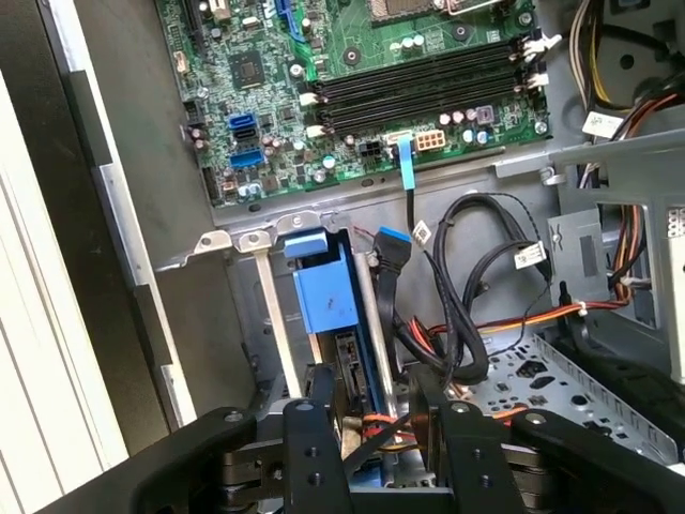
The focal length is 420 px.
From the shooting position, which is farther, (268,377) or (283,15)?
(268,377)

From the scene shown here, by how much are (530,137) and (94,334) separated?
28.9 cm

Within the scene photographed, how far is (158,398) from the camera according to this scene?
0.161 m

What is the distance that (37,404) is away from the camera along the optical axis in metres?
0.354

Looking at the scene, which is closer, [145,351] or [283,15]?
[145,351]

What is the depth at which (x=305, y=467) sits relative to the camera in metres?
0.082

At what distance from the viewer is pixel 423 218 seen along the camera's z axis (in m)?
0.318

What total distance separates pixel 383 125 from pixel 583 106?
5.78 inches

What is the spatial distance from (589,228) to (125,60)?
0.910ft

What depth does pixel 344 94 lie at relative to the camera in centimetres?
28.7

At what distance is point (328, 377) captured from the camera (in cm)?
14.0

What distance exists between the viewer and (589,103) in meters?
0.293

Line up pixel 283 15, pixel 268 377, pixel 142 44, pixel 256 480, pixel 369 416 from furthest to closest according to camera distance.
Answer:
pixel 268 377
pixel 283 15
pixel 142 44
pixel 369 416
pixel 256 480

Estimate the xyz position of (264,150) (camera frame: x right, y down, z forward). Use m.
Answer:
(-0.055, -0.078, 0.297)

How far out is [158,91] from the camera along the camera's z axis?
247mm

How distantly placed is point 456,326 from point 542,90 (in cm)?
17.3

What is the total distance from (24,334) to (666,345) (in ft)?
1.485

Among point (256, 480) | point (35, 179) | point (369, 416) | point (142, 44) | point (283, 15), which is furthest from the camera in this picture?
point (283, 15)

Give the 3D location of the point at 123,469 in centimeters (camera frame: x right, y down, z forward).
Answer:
(-4.5, 4.2, 8.5)

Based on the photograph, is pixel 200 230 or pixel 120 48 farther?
pixel 200 230

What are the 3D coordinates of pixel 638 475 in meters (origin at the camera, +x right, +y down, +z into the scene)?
(0.058, 0.042, 0.082)

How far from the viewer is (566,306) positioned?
267 millimetres

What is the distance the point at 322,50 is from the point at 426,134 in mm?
91
